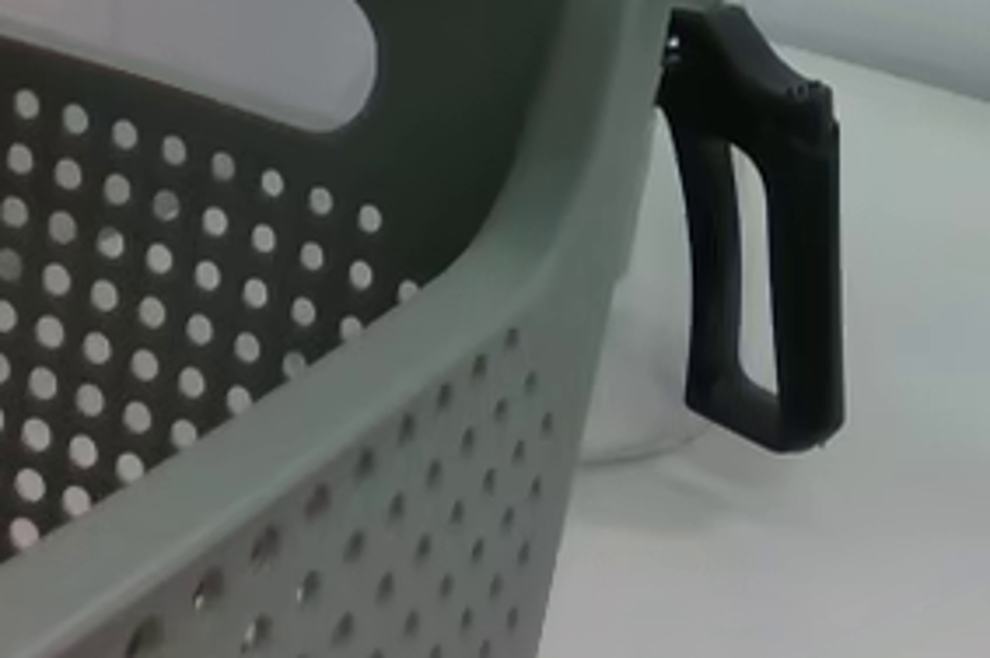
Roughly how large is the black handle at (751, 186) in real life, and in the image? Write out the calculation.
Actual size: about 10.4 cm
Edges: (747, 14), (758, 441)
Size in pixels = sqrt((758 - 747)^2 + (441 - 14)^2) = 427 px
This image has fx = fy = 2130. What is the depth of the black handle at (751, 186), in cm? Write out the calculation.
Depth = focal length * actual size / size in pixels = 2130 * 10.4 / 427 = 51.9 cm
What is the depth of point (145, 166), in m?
0.37
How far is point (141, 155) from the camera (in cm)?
37.0
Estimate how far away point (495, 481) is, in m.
0.28
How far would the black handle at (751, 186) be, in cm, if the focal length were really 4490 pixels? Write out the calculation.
Depth = focal length * actual size / size in pixels = 4490 * 10.4 / 427 = 109.4 cm
